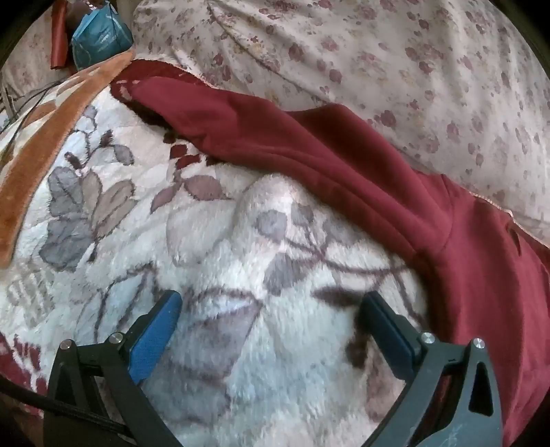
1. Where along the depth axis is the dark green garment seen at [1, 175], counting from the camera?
Not visible.
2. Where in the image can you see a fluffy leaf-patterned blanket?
[213, 241]
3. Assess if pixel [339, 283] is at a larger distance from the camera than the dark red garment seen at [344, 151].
No.
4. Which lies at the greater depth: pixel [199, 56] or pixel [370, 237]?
Pixel [199, 56].
